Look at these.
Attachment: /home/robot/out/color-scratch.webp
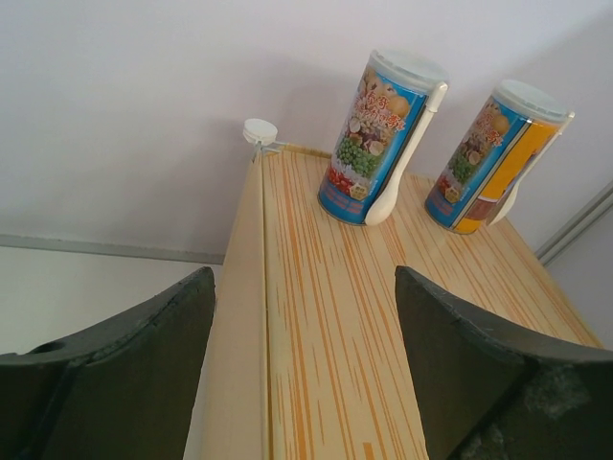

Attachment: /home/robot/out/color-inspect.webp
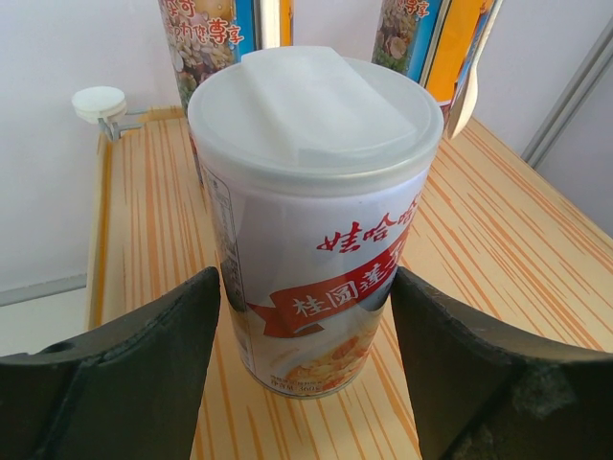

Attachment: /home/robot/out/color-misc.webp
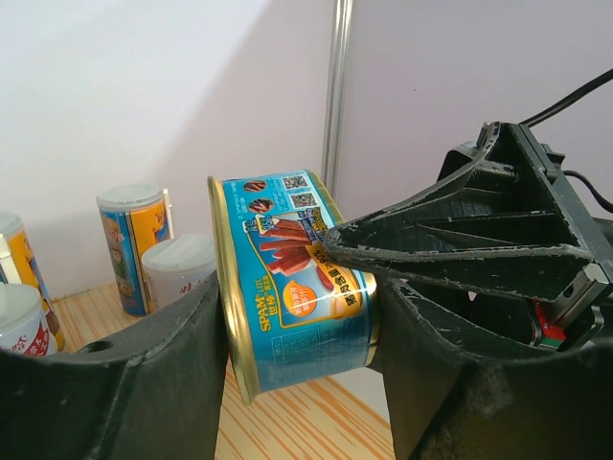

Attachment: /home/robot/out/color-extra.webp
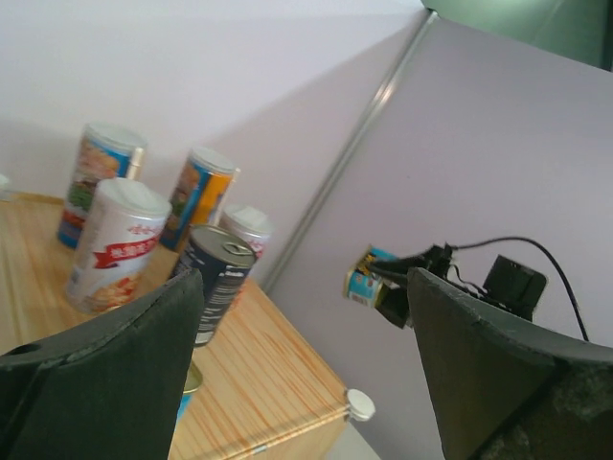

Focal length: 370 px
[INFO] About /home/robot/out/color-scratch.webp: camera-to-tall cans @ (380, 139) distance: 29.4 cm
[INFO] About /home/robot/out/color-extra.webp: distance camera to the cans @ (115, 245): 33.6 cm
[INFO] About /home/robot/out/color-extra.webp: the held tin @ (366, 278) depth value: 54.0 cm
